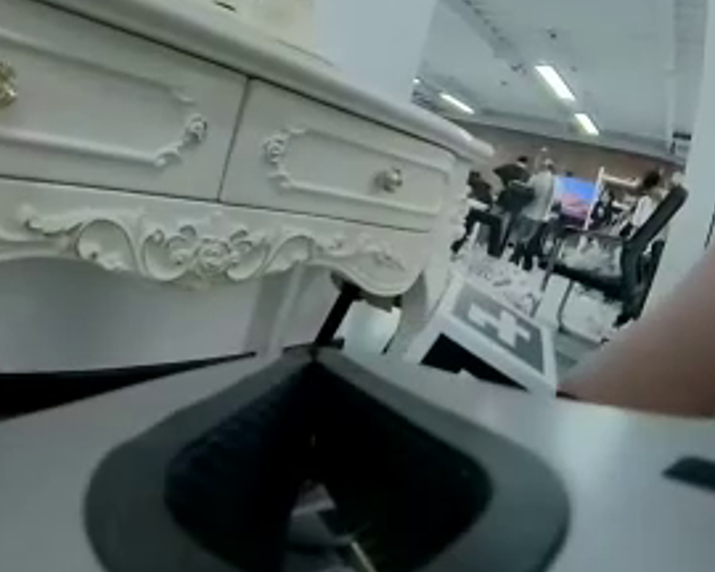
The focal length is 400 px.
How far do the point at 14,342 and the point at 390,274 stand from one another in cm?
69.7

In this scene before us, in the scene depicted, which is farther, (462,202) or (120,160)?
(462,202)

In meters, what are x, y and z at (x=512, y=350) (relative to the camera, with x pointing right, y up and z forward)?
(0.070, -0.031, 0.187)

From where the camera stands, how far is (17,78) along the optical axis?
0.17m

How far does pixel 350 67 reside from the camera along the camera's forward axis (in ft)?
2.82

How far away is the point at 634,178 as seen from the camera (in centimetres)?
546.7

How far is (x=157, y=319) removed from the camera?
2.732ft

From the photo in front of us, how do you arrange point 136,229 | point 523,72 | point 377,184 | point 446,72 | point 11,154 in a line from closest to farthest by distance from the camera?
1. point 11,154
2. point 136,229
3. point 377,184
4. point 523,72
5. point 446,72

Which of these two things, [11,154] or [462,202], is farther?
[462,202]

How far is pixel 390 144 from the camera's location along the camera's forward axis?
1.488 ft

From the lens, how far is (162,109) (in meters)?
0.26

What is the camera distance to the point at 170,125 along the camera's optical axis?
275 millimetres

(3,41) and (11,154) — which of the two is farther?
(11,154)

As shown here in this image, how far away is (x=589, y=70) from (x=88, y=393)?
5232 millimetres

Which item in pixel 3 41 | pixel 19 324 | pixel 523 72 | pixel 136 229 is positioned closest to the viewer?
pixel 3 41

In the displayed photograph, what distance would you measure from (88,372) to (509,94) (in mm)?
5713

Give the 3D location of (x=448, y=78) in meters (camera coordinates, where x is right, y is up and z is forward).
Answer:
(1.327, 2.734, 4.897)

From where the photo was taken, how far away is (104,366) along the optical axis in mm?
788

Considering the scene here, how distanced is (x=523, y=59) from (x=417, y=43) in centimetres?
409.4

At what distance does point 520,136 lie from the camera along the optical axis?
5.75 m

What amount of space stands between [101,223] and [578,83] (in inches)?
219.94

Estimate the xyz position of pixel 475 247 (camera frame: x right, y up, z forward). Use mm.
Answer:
(342, 101, 1166)

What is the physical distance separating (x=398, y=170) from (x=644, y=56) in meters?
4.32
